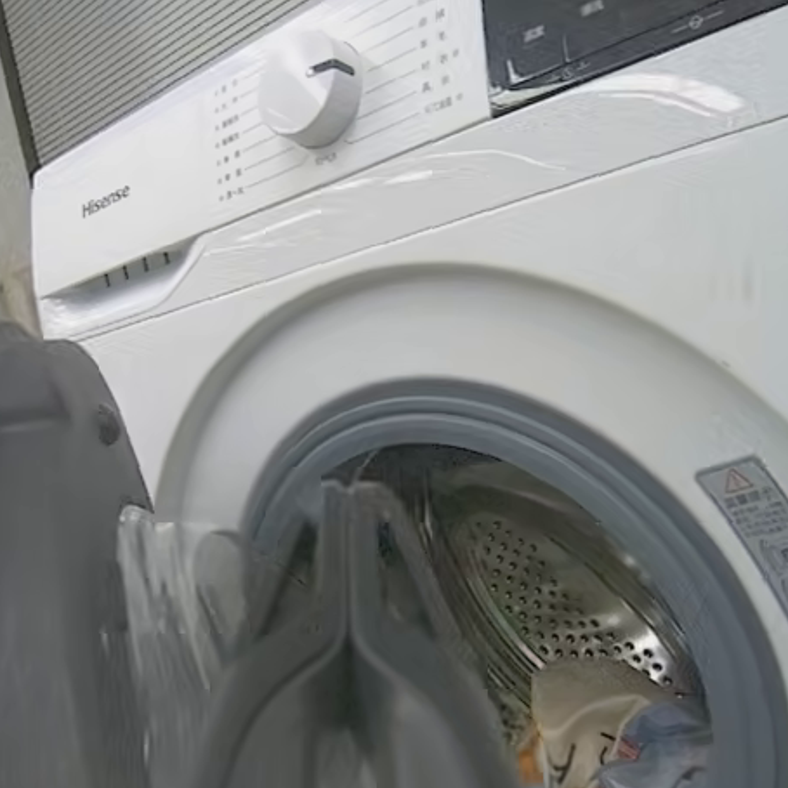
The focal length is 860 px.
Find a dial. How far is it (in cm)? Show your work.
Position in the image: (309, 89)
Edge pixels: (310, 28), (310, 148)
Apparent size = 148 - 28 = 120 px
True size: about 5.6 cm
Depth = focal length * true size / apparent size = 860 * 5.6 / 120 = 40.1 cm
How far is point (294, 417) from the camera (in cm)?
48.6
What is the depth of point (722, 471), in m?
0.344
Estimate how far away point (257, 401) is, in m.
0.497
